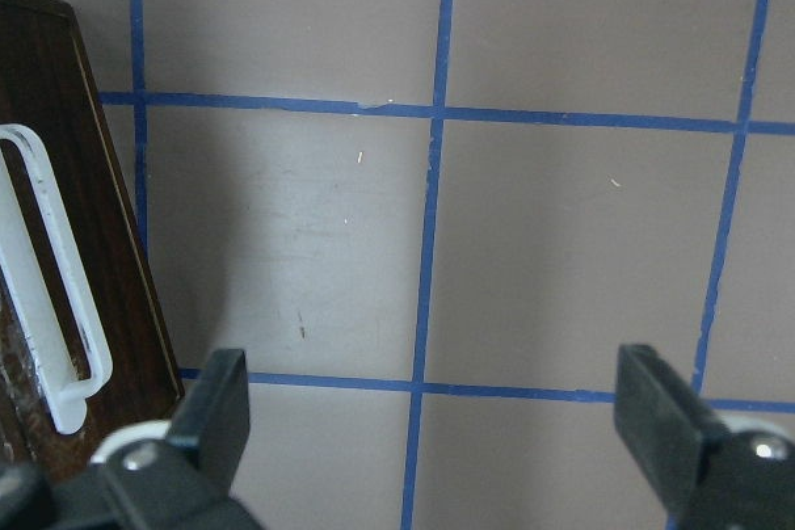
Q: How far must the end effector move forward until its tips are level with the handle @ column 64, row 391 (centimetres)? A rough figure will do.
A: I'd say 18 centimeters.
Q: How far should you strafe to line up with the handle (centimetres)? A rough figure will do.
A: About 20 centimeters to the left, I think.
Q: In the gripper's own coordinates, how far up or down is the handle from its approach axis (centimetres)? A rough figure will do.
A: You need 11 centimeters down.
